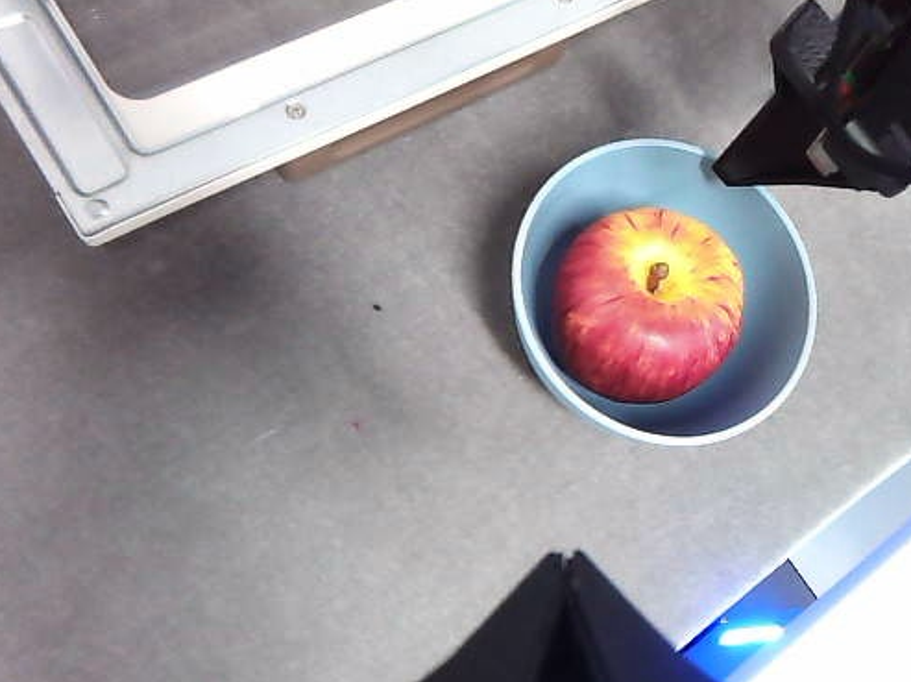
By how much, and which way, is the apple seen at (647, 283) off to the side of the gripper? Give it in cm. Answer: right: 2.9
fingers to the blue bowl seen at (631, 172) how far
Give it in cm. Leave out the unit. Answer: 25.2
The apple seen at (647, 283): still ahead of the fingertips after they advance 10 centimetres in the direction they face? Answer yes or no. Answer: Yes
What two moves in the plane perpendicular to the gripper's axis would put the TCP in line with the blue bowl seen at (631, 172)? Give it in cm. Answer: right: 2.6; up: 4.2
